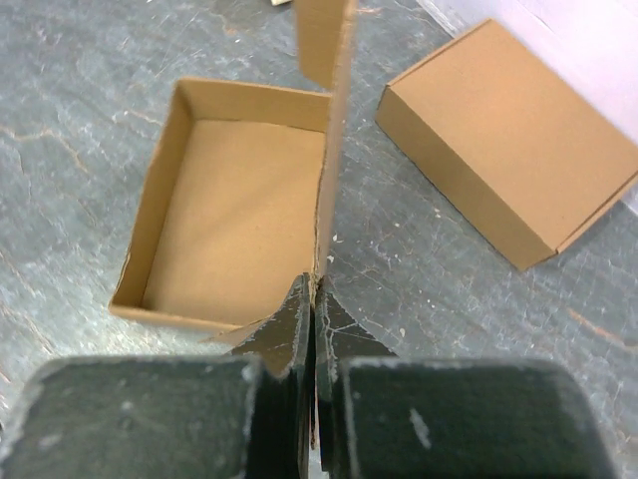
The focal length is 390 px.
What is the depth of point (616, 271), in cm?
45.7
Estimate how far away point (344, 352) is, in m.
0.078
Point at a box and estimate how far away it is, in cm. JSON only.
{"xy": [233, 220], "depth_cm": 43.3}
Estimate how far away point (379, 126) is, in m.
0.498
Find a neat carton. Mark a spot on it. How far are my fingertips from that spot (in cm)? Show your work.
Where the fingertips would meet: at (314, 284), depth ≈ 14.9 cm
Neat carton: at (516, 150), depth ≈ 42.7 cm
Ahead = object depth - fingertip depth = 42.7 - 14.9 = 27.8 cm
Right of the fingertips ≈ 22.0 cm
Down from the fingertips ≈ -11.7 cm
Distance = sqrt(ahead^2 + right^2 + down^2) = sqrt(27.8^2 + 22.0^2 + (-11.7)^2) = 37.3 cm
